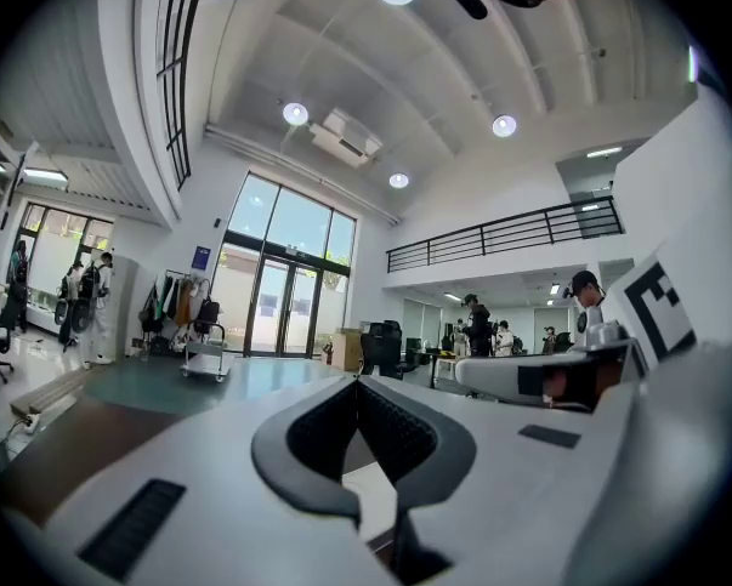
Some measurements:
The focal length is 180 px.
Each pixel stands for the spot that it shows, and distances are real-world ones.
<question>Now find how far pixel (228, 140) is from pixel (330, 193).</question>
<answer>3.10 m.</answer>
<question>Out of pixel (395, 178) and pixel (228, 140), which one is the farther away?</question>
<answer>Pixel (395, 178).</answer>
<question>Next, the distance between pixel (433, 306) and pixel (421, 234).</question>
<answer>3.52 m.</answer>
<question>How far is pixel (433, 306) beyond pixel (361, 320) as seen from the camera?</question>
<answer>2.23 m.</answer>
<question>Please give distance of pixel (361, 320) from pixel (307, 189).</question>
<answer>4.16 m.</answer>
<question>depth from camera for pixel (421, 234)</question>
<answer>5.49 m.</answer>
